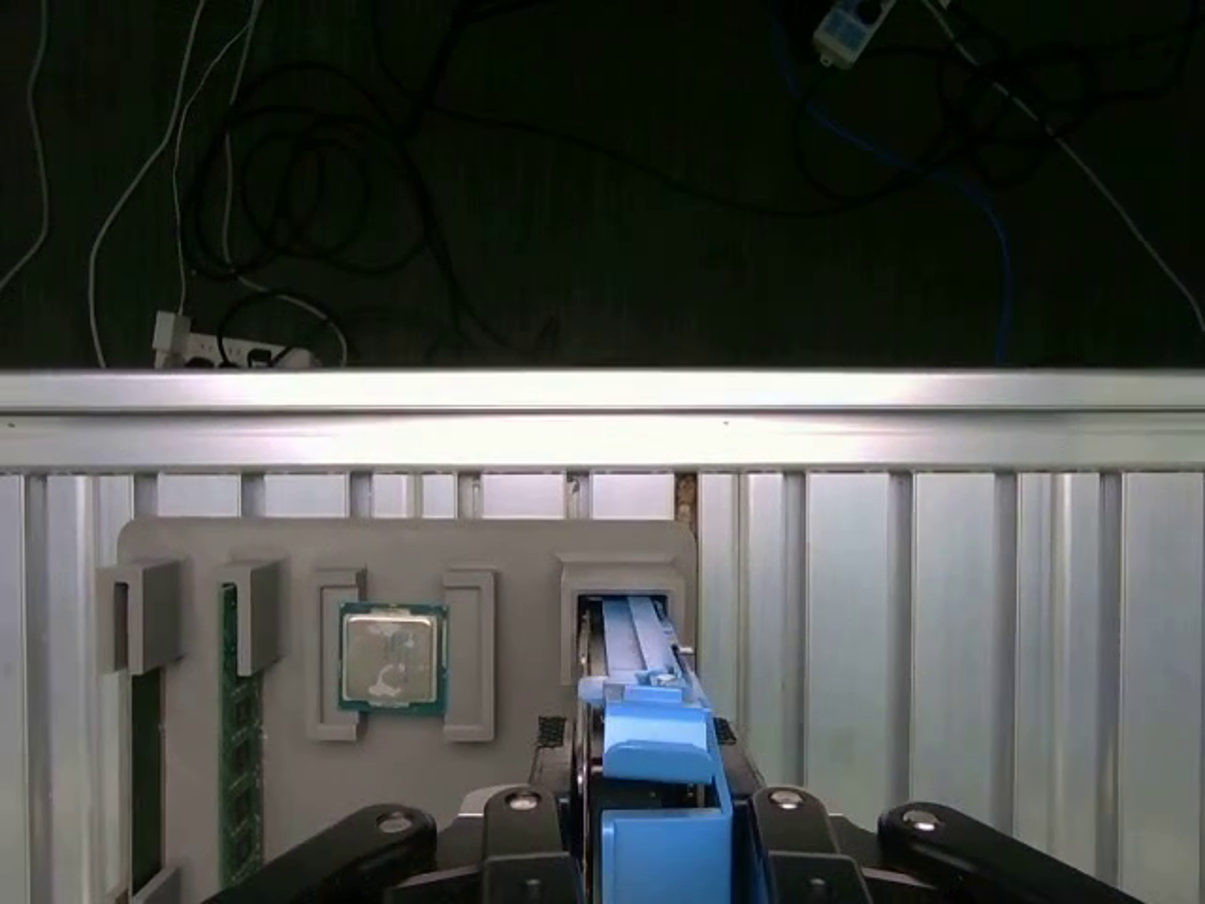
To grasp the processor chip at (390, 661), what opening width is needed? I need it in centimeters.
3.6

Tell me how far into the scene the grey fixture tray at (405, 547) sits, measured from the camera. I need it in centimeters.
26.4

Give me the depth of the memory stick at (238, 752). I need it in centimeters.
24.8

